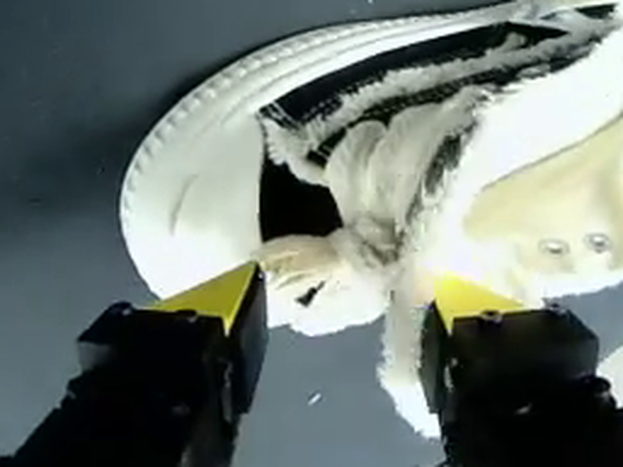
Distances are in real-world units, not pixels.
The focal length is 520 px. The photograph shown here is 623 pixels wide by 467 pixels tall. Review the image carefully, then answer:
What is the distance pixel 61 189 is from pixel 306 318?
0.106 m

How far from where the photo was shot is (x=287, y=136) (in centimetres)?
15.3

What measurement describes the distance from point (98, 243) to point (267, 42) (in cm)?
10.8

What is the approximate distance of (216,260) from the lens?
0.579ft

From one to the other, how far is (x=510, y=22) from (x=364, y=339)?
16.9cm

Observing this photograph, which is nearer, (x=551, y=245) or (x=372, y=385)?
(x=551, y=245)

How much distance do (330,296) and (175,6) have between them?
11.8 cm

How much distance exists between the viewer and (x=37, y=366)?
0.217 metres

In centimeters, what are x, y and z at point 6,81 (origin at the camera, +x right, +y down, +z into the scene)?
(-11.7, -5.0, 16.4)

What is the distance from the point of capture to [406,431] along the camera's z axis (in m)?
0.307

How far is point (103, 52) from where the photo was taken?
0.171 metres

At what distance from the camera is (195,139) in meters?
0.167

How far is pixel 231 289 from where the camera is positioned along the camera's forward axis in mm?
114

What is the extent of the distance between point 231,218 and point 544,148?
0.139m

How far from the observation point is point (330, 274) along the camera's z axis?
0.521 feet

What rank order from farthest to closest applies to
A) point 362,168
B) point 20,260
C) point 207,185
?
point 20,260, point 207,185, point 362,168

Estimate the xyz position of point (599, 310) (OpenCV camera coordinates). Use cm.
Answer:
(20.3, 6.9, 33.0)

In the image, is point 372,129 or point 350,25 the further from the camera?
point 350,25

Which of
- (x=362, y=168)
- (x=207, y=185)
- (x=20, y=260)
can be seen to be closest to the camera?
(x=362, y=168)

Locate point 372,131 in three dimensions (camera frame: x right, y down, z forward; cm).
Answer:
(1.8, -2.9, 14.6)

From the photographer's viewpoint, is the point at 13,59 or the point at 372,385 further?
the point at 372,385

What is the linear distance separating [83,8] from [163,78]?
0.135ft

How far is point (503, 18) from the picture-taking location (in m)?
0.178
